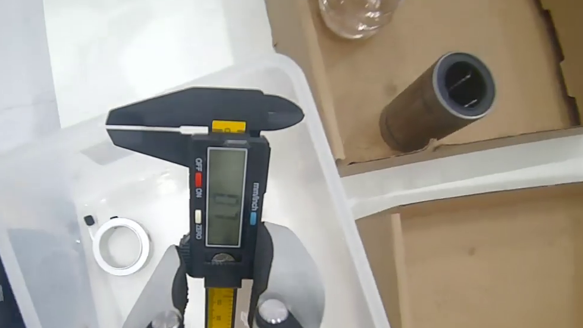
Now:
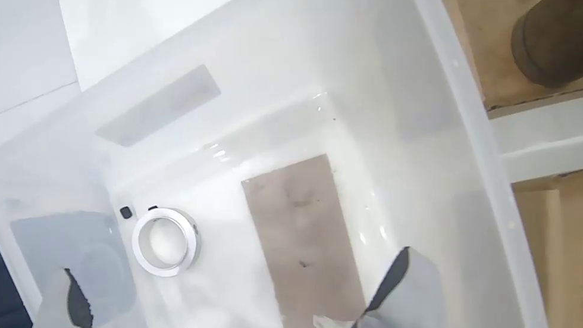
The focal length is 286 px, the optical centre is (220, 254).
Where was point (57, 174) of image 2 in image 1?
[41, 178]
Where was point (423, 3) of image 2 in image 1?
[302, 97]
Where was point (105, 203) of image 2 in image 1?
[70, 213]
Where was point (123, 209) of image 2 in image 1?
[87, 217]
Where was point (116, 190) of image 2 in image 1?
[84, 201]
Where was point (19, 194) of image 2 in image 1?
[11, 189]
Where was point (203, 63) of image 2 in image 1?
hidden
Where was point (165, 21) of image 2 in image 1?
[138, 76]
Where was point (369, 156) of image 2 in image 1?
[282, 192]
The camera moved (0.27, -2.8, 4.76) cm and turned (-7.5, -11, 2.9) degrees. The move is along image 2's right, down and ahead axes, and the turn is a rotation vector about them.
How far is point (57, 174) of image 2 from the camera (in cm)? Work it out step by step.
Same point in image 1: (41, 178)
Lens distortion: small
With the camera's turn undone = (41, 178) rotated by (7.5, 11, -2.9) degrees = (100, 153)
Shift in x = 100 - 57 = 43 px
Pixels from centre = 100 - 220 = -120 px
Depth = (focal length × move right - pixels from centre × move ahead) / shift = (286 × 0.27 - (-120) × 4.76) / 43 = (77.22 - (-571.2)) / 43 = 648.42 / 43 = 15.1 cm
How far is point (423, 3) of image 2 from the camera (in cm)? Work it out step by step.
Same point in image 1: (302, 97)
Lens distortion: too large to triangulate
Depth by eye ≈ 8.6 cm
